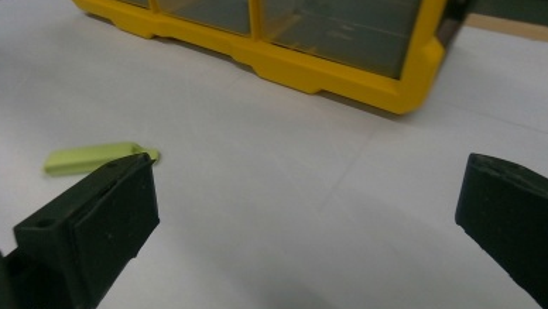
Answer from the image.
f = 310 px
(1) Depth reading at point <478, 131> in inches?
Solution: approx. 8.0 inches
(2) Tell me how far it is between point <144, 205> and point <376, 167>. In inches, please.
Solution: approx. 5.6 inches
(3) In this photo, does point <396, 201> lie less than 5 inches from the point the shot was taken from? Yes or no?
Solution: no
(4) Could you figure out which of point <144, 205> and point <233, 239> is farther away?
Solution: point <233, 239>
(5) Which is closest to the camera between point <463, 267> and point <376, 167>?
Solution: point <463, 267>
